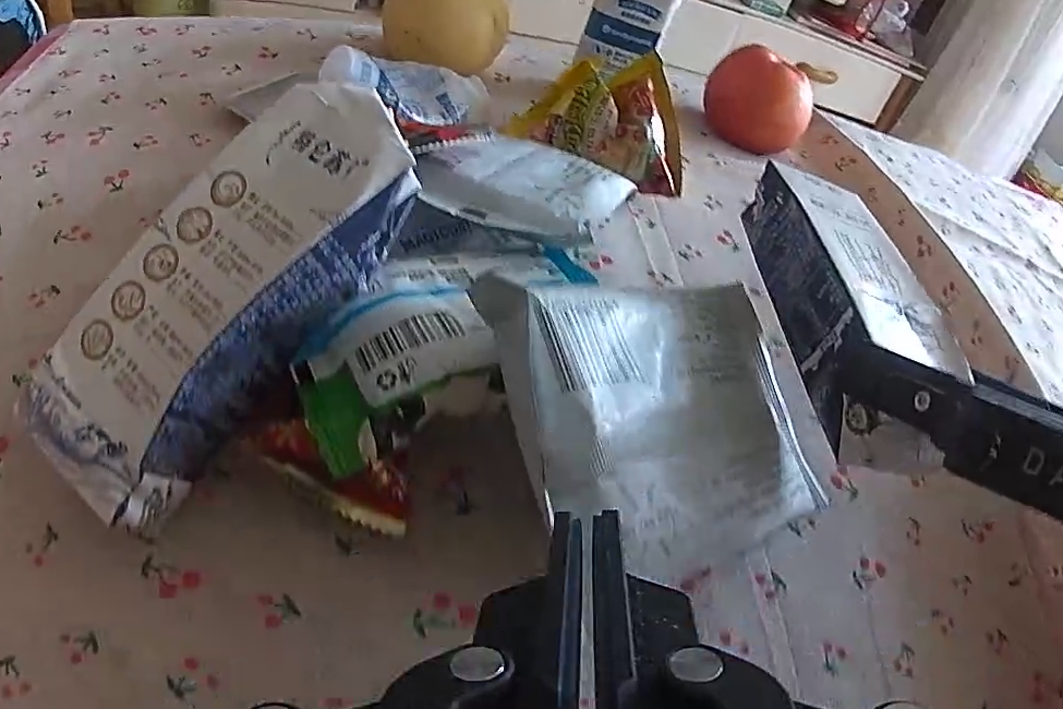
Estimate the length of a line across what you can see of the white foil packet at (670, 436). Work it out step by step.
Physical span ≈ 8.3 cm
Endpoints: (615, 288), (719, 567)
Span in the image = √((719 − 615)² + (567 − 288)²) = 298 px
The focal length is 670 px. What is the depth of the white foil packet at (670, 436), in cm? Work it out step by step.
Depth = focal length × physical span / span in the image = 670 × 8.3 / 298 = 18.7 cm
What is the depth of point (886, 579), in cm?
23.0
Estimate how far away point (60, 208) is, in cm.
22.4
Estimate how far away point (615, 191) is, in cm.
29.2
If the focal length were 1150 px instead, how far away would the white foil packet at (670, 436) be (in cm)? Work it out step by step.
Depth = focal length × physical span / span in the image = 1150 × 8.3 / 298 = 32.0 cm
